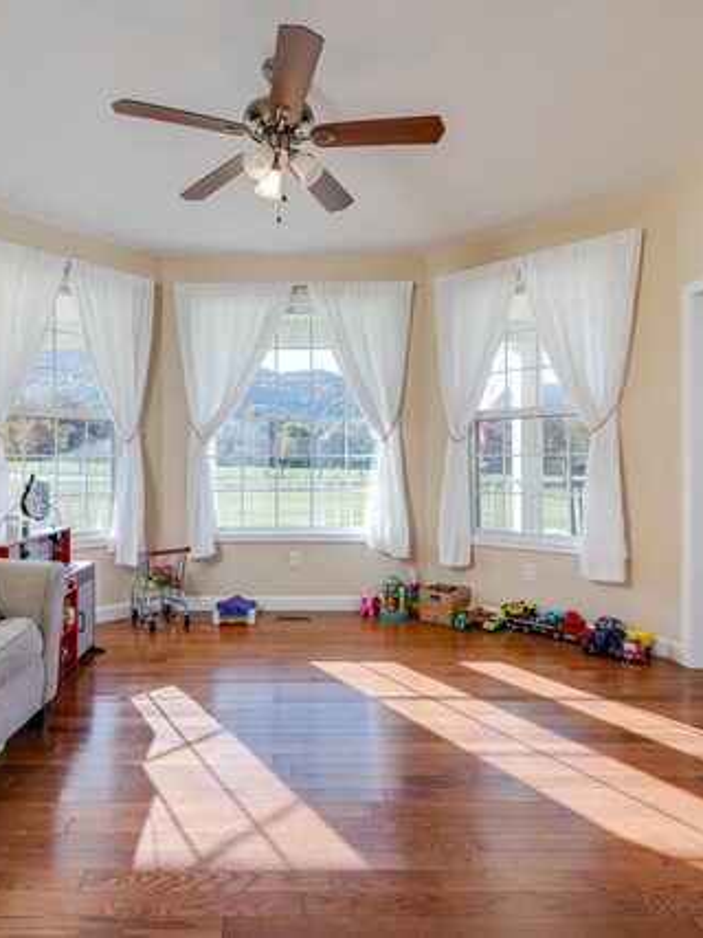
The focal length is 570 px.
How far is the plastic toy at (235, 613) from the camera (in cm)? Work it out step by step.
Edges: (212, 611), (257, 611)
Real size ≈ 32.2 cm
Size in pixels = 257 - 212 = 45 px
Distance from the camera = focal length × real size / size in pixels = 570 × 32.2 / 45 = 407.9 cm
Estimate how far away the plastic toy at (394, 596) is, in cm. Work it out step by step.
Edges: (394, 576), (394, 621)
Real size ≈ 34.0 cm
Size in pixels = 621 - 576 = 45 px
Distance from the camera = focal length × real size / size in pixels = 570 × 34.0 / 45 = 430.7 cm
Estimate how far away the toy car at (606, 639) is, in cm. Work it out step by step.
Edges: (582, 638), (624, 638)
Real size ≈ 25.0 cm
Size in pixels = 624 - 582 = 42 px
Distance from the camera = focal length × real size / size in pixels = 570 × 25.0 / 42 = 339.3 cm
